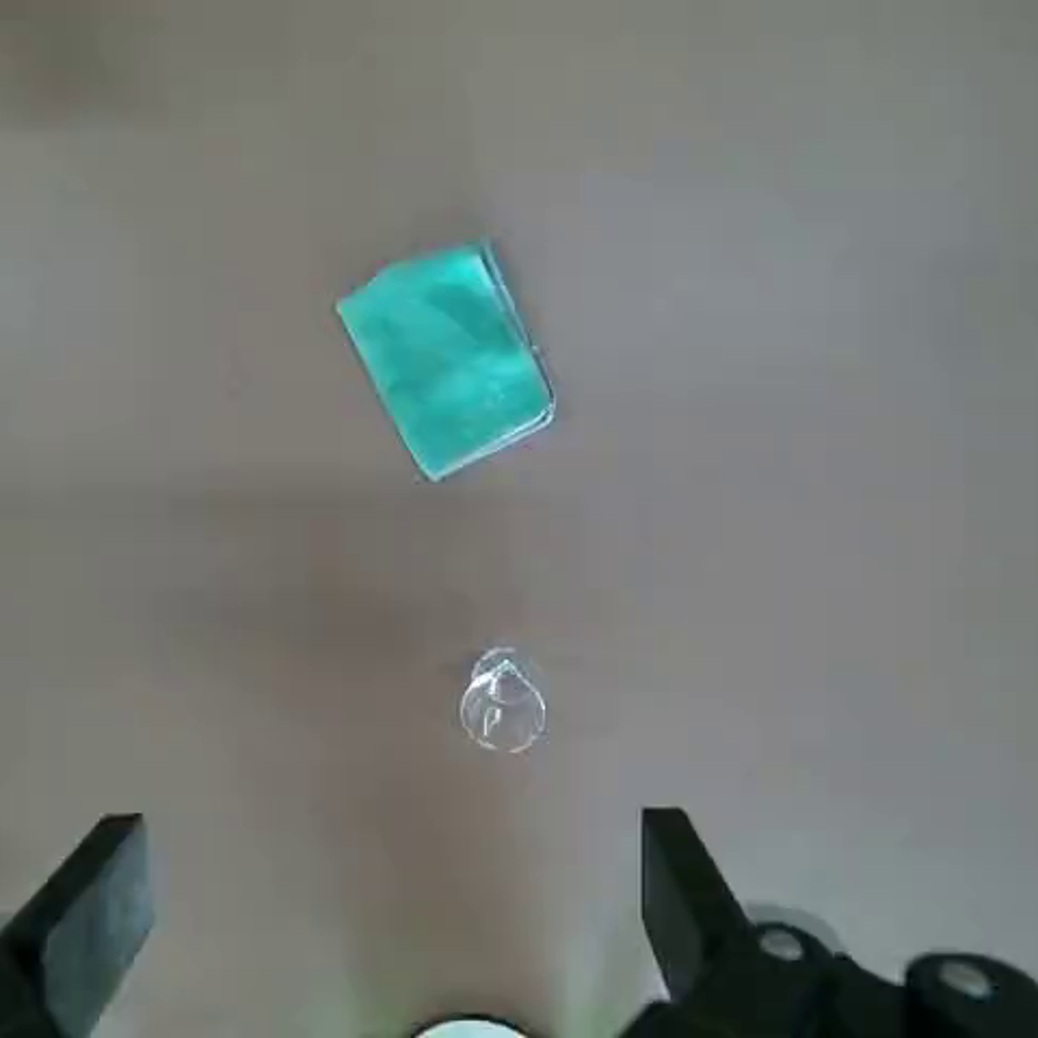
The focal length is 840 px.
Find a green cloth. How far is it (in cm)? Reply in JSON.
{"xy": [433, 325], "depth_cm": 59.6}
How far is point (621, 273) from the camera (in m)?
0.59
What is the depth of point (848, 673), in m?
0.63
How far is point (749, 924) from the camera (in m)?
0.15
